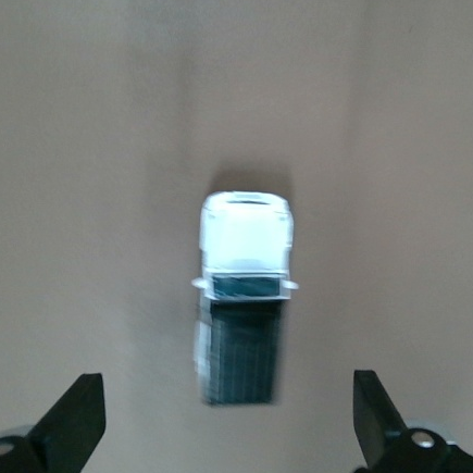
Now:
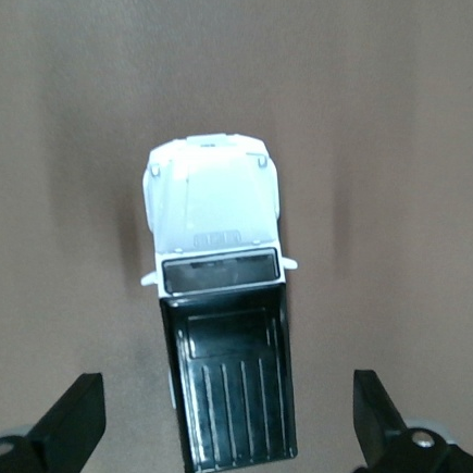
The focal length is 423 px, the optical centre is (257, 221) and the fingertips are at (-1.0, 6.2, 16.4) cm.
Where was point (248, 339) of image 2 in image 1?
[258, 330]
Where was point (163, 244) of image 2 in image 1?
[212, 262]
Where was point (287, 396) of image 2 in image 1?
[275, 366]
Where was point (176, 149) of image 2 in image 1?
[227, 201]
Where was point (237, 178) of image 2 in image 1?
[265, 227]
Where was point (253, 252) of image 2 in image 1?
[268, 275]
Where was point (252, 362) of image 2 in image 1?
[258, 344]
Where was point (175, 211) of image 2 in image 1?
[223, 242]
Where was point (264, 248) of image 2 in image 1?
[275, 273]
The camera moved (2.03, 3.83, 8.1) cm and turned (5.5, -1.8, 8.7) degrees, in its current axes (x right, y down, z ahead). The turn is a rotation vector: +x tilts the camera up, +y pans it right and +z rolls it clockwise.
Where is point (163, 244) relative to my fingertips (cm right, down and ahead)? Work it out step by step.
Same point in image 1: (212, 262)
Lens distortion: small
Without the rotation = (212, 262) rotated by (-5.5, 1.8, -8.7) degrees = (235, 309)
Parallax in x = 235 - 163 = 72 px
Pixels from centre = 235 - 257 = -22 px
Depth = (focal length * move right - pixels from centre * move ahead) / parallax = (423 * 2.03 - (-22) * 8.1) / 72 = (858.69 - (-178.2)) / 72 = 1036.89 / 72 = 14.4 cm
Right of the camera = (x - centre x) * depth / focal length = (163 - 257) * 14.4 / 423 = -3.2 cm
Down from the camera = (y - centre y) * depth / focal length = (244 - 221) * 14.4 / 423 = 0.8 cm
Offset = (right, down, depth) - fingertips = (-3.2, 0.8, 14.4) - (-1.0, 6.2, 16.4) = (-2.2, -5.4, -2.0) cm
Between the fingers? no
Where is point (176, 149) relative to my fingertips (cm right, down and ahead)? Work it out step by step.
Same point in image 1: (227, 201)
Lens distortion: small
Without the rotation = (227, 201) rotated by (-5.5, 1.8, -8.7) degrees = (241, 245)
Parallax in y = 245 - 149 = 96 px
Pixels from centre = 245 - 221 = 24 px
Depth = (focal length * move down - pixels from centre * move ahead) / parallax = (423 * 3.83 - 24 * 8.1) / 96 = (1620.09 - 194.4) / 96 = 1425.69 / 96 = 14.9 cm
Right of the camera = (x - centre x) * depth / focal length = (176 - 257) * 14.9 / 423 = -2.9 cm
Down from the camera = (y - centre y) * depth / focal length = (149 - 221) * 14.9 / 423 = -2.5 cm
Offset = (right, down, depth) - fingertips = (-2.9, -2.5, 14.9) - (-1.0, 6.2, 16.4) = (-1.9, -8.7, -1.5) cm
Between the fingers? no
